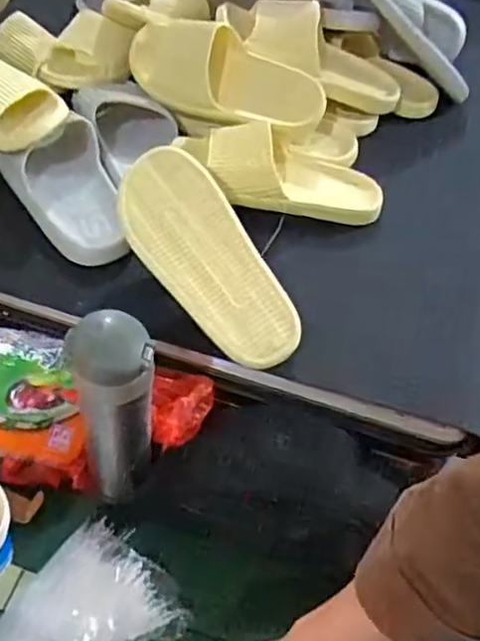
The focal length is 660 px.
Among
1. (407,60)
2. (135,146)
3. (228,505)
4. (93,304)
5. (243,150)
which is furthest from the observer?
(407,60)

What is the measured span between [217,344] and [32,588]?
28.2 centimetres

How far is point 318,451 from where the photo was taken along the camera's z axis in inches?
24.88

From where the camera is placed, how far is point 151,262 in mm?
660

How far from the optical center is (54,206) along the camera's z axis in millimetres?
754

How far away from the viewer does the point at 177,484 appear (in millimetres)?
609

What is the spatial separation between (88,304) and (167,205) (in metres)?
0.13

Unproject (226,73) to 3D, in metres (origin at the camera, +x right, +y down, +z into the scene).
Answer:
(-0.019, -0.306, 0.818)

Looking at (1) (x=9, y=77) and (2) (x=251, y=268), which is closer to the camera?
(2) (x=251, y=268)

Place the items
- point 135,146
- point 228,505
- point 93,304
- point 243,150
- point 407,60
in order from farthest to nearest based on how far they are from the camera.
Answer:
point 407,60 > point 135,146 > point 243,150 > point 93,304 > point 228,505

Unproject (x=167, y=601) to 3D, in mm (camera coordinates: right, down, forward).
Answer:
(-65, 249, 582)

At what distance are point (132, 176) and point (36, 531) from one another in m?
0.37

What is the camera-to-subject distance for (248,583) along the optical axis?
0.59 metres

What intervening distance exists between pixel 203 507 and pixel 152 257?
247mm

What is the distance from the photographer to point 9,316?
69.5cm

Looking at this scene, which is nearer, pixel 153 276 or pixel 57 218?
pixel 153 276

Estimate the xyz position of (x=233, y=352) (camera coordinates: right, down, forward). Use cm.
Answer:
(-0.8, 3.1, 64.9)

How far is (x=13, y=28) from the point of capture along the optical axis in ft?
2.88

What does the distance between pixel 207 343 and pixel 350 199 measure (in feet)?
0.92

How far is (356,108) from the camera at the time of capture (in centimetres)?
90.6

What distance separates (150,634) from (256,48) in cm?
68.9

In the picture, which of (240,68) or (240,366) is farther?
(240,68)

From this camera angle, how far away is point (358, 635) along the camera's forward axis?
0.41m
